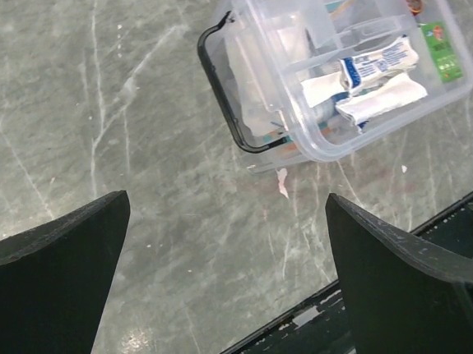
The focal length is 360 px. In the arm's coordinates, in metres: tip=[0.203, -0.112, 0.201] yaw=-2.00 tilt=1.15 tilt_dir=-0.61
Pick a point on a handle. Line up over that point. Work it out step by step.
Handle: at (233, 121)
Where the gripper would land: (153, 222)
Offset right in the image ≈ 0.047 m
Offset up in the image ≈ 0.079 m
Image right, in the arm's axes = (cos(yaw), sin(yaw)) = (cos(-2.00), sin(-2.00)) = (-0.416, -0.909)
Image up, in the arm's axes = (-sin(yaw), cos(yaw)) = (0.909, -0.416)
Move = offset right * image right + offset up * image up = 0.047 * (-0.416, -0.909) + 0.079 * (0.909, -0.416) = (0.052, -0.076) m
New position = tip + move = (0.203, -0.112) + (0.052, -0.076) = (0.255, -0.188) m
Distance to move = sqrt(0.052^2 + (-0.076)^2) = 0.092 m
Lined up before moving (within 0.02 m)? 0.092 >= 0.02, so no
